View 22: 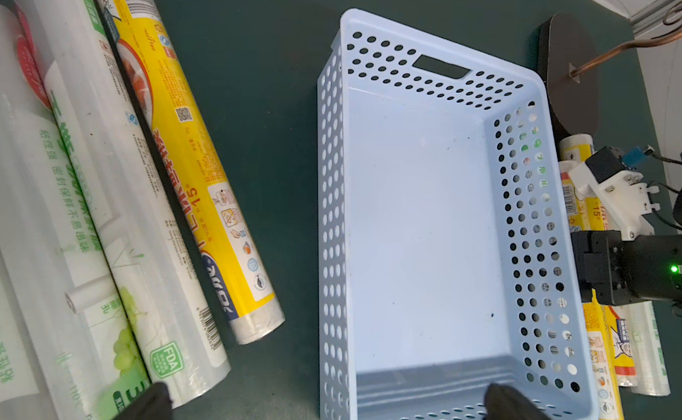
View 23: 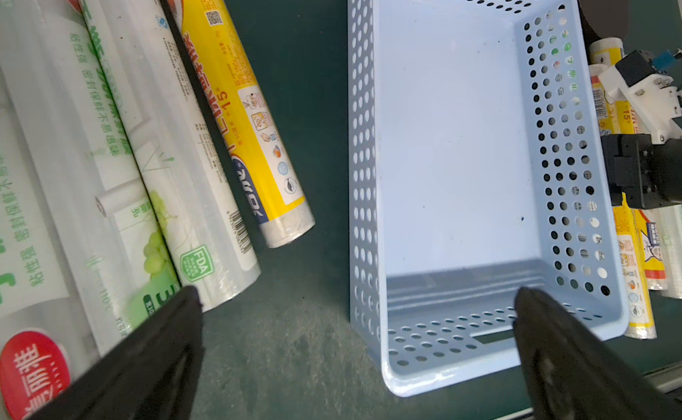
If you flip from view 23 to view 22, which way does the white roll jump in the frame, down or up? down
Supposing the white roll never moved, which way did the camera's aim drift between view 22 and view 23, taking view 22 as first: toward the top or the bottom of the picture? the bottom
